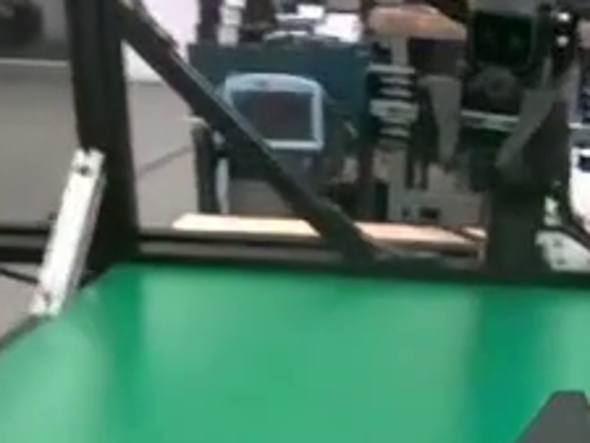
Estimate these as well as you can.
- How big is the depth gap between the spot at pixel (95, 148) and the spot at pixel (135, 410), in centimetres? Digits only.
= 19.5
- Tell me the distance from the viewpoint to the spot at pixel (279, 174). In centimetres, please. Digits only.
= 75.5
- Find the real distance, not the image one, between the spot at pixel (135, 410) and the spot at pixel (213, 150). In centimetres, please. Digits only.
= 247.7
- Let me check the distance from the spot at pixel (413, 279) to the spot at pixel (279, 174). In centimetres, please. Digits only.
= 14.6
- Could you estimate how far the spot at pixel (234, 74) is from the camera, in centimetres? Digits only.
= 283.3
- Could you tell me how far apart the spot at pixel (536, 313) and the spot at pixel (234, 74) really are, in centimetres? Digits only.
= 225.7
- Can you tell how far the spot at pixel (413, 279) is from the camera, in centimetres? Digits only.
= 75.2
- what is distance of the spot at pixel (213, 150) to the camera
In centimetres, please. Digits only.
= 299.1
